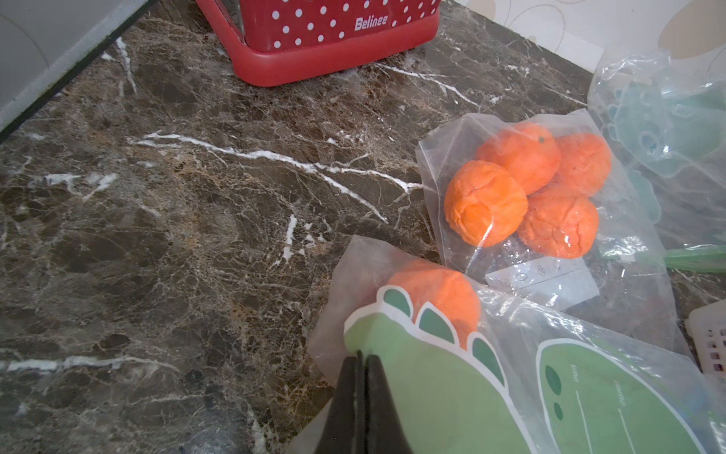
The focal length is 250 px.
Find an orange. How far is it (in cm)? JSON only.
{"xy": [485, 201], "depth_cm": 21.4}
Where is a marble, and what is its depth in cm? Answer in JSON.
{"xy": [190, 190], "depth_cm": 21.6}
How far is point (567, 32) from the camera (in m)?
0.460
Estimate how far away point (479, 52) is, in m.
0.393
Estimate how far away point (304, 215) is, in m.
0.232
